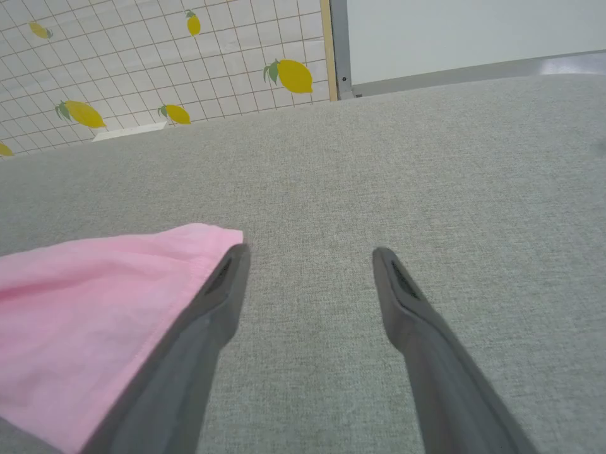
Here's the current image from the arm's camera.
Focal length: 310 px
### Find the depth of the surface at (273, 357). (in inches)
5.7 inches.

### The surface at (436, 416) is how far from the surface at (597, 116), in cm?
30.6 centimetres.

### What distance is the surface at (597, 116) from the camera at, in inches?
9.6 inches.

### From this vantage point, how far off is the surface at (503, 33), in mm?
857 millimetres.

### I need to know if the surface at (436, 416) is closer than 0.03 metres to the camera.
Nope.

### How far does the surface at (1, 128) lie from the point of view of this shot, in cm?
86.9 centimetres.

